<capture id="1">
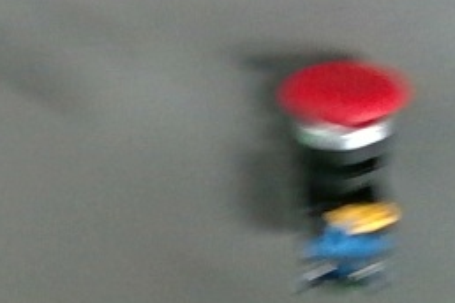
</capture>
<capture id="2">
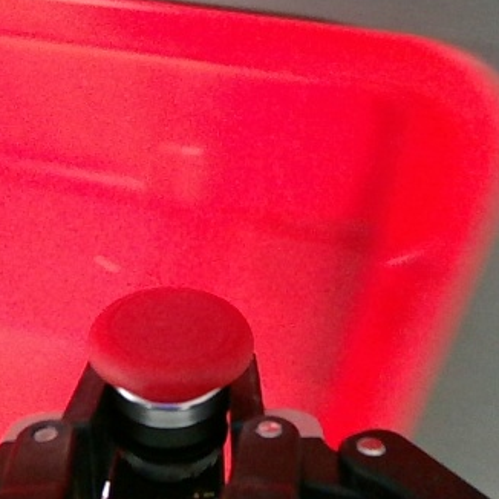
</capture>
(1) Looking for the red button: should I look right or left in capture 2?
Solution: Left
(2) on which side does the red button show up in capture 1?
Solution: Right
